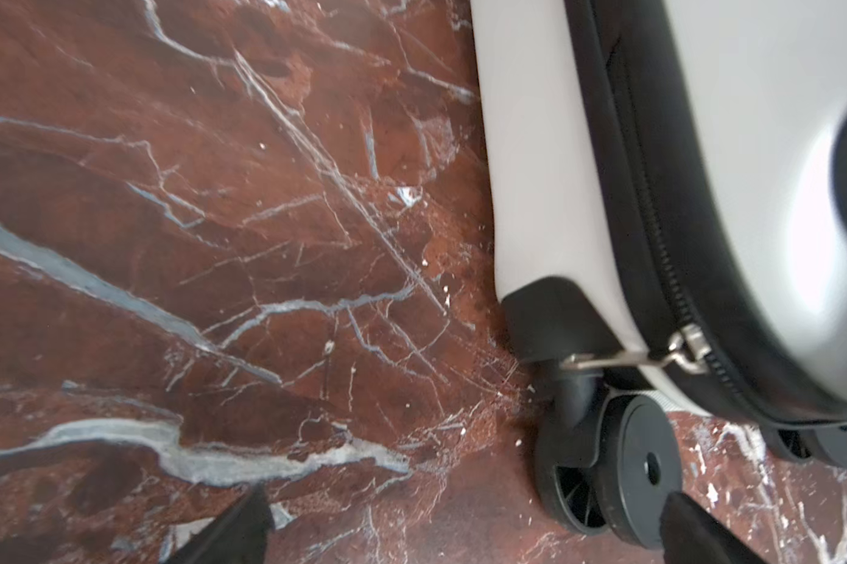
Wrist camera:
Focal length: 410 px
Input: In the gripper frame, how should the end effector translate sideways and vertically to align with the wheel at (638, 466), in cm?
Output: right 7.3, down 5.0
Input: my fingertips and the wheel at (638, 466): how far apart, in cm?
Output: 10.4
